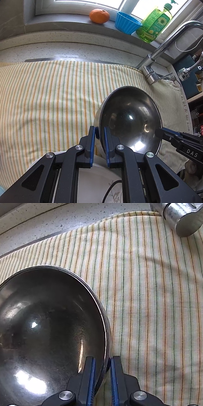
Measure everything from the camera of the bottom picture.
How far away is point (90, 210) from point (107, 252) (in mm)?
157

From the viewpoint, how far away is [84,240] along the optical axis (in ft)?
0.810

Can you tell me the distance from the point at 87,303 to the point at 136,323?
0.062m

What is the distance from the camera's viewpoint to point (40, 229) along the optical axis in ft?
1.157

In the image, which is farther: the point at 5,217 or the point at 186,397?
the point at 5,217

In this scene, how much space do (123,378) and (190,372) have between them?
0.319 ft

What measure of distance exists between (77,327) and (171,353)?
0.312ft

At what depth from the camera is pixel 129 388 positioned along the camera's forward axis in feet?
0.278

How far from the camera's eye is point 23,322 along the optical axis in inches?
6.87

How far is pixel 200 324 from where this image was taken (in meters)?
0.159

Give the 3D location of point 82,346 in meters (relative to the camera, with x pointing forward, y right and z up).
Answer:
(0.152, -0.017, -0.037)

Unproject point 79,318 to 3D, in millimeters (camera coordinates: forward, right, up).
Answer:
(158, -20, -12)

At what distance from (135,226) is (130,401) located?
21.7cm

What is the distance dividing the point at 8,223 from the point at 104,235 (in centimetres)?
31.6

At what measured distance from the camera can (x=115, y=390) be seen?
81mm

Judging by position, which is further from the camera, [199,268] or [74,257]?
[74,257]

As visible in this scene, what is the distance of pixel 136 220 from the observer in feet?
0.736

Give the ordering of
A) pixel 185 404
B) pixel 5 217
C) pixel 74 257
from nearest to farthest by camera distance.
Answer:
pixel 185 404
pixel 74 257
pixel 5 217

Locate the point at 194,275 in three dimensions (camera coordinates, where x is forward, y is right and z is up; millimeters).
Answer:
(175, 103, 34)

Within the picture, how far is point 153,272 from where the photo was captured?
0.193 m

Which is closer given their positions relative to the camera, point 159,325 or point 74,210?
point 159,325

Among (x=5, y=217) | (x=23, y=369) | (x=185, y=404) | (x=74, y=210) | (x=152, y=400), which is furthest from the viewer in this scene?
(x=5, y=217)

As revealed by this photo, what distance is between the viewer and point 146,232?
0.703 feet
